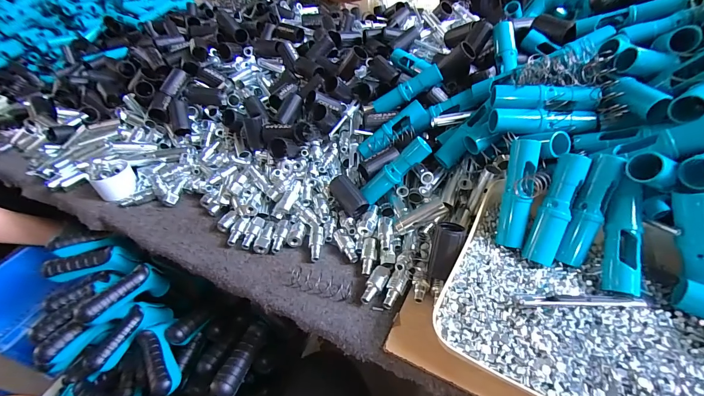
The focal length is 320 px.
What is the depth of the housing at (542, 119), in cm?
38.9
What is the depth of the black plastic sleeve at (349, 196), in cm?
47.7
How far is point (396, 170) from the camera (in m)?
0.450
